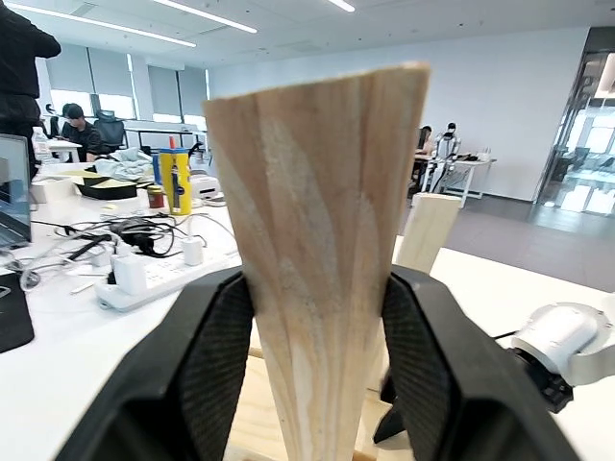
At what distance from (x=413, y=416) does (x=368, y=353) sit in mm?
31

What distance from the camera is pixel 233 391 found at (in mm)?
76

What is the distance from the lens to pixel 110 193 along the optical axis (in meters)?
1.072

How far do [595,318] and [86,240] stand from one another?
2.988 ft

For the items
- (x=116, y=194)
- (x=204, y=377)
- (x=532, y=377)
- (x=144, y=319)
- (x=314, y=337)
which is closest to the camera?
(x=204, y=377)

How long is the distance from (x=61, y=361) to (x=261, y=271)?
428mm

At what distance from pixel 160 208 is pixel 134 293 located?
2.065ft

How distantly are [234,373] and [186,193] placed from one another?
0.970 meters

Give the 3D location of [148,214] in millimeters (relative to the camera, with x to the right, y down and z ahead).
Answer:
(-533, -121, 939)

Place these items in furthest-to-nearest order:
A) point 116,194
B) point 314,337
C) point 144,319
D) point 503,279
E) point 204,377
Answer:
point 116,194 > point 503,279 > point 144,319 > point 314,337 > point 204,377

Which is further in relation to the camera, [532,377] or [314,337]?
[532,377]

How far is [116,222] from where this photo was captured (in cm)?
84.6

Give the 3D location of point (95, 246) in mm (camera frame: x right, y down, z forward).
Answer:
(-480, -13, 642)

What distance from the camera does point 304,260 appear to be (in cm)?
7.5

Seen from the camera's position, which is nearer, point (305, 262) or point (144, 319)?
point (305, 262)

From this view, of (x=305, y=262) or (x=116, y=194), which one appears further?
(x=116, y=194)

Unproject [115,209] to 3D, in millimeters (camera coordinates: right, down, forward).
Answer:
(-655, -140, 965)

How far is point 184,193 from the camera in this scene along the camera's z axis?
93.2 centimetres

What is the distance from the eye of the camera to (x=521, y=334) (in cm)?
25.4

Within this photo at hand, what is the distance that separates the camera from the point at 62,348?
38.1cm

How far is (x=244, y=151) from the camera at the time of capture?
0.213 feet

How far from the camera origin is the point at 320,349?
0.296 ft

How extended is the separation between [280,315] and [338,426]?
0.057 meters
